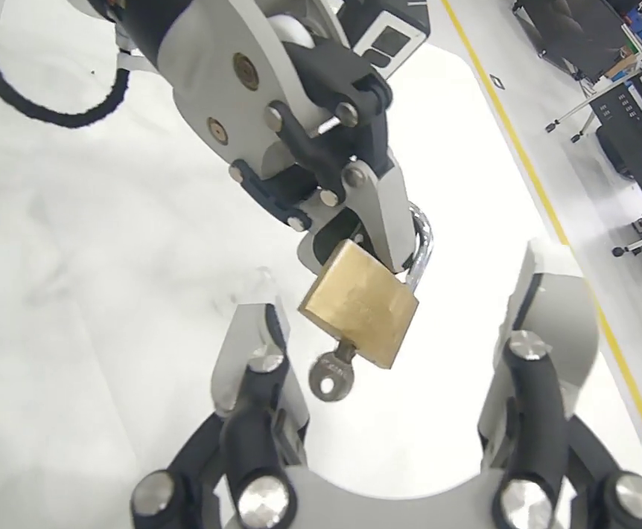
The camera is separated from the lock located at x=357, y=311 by 0.126 m.
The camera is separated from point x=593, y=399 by 0.377 m.
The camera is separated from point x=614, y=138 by 1.908 m.
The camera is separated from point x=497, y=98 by 2.093 m.
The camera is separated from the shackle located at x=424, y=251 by 0.158 m.
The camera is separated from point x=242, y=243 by 0.287 m.
